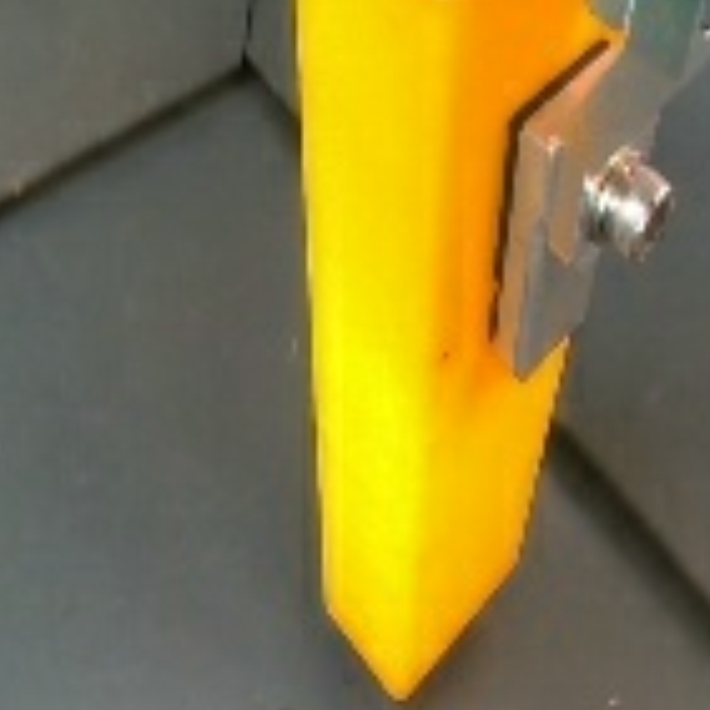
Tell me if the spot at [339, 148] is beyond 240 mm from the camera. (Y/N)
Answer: N
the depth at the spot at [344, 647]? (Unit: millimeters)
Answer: 235 mm
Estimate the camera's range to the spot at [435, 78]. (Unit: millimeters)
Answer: 106 mm
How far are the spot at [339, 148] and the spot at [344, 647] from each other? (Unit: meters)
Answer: 0.14 m
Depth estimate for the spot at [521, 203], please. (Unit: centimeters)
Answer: 12 cm
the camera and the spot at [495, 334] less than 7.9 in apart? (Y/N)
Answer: Y
